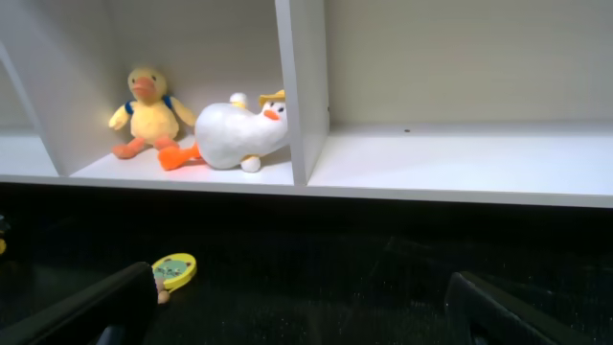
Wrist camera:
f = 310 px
Determine whether the white plush goose located at (240, 135) is positioned to the right of the gripper in the frame. Answer yes or no.

No

Side of the yellow plush duck located at (147, 110) with respect to the end effector: left or right?

Left

how far do the fingers have to go forward to get to the yellow plush duck located at (147, 110)
I need it in cm. Roughly is fine. Write numbers in words.

Thirty-five centimetres

Along the approach axis, how far is the white plush goose located at (240, 135) ahead of the jaws (cm)? Roughly is fine. Write numbers in words.

Twenty-four centimetres

